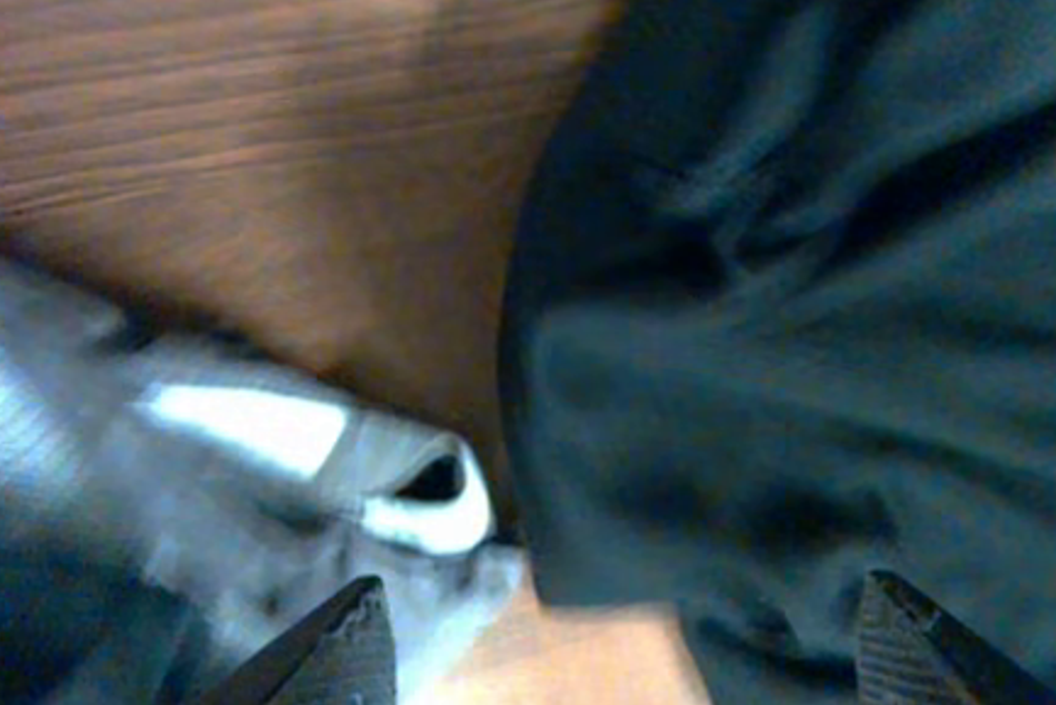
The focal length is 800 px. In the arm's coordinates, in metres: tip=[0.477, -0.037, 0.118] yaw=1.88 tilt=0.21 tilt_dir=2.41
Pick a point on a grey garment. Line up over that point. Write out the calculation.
Grey garment: pixel (132, 459)
Spot straight below the gripper: (548, 312)
Offset right in the picture ≈ -0.096 m
Offset up in the picture ≈ -0.024 m
Picture right, in the arm's axes = (cos(yaw), sin(yaw)) = (cos(1.88), sin(1.88)) = (-0.304, 0.953)
Picture up, in the arm's axes = (-sin(yaw), cos(yaw)) = (-0.953, -0.304)
Move = offset right × picture right + offset up × picture up = -0.096 × (-0.304, 0.953) + (-0.024) × (-0.953, -0.304) = (0.052, -0.084) m
Goal = tip + move = (0.477, -0.037) + (0.052, -0.084) = (0.529, -0.121) m
Distance to move = √(0.052² + (-0.084)²) = 0.099 m
Lined up to begin with (within 0.02 m)? 0.099 ≥ 0.02, so no
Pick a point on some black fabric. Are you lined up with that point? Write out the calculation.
Black fabric: pixel (957, 306)
Spot straight below the gripper: (548, 312)
Offset right in the picture ≈ 0.117 m
Offset up in the picture ≈ -0.006 m
Picture right, in the arm's axes = (cos(yaw), sin(yaw)) = (cos(1.88), sin(1.88)) = (-0.304, 0.953)
Picture up, in the arm's axes = (-sin(yaw), cos(yaw)) = (-0.953, -0.304)
Move = offset right × picture right + offset up × picture up = 0.117 × (-0.304, 0.953) + (-0.006) × (-0.953, -0.304) = (-0.030, 0.113) m
Goal = tip + move = (0.477, -0.037) + (-0.030, 0.113) = (0.447, 0.076) m
Distance to move = √((-0.030)² + 0.113²) = 0.117 m
Lined up (within 0.02 m)? 0.117 ≥ 0.02, so no
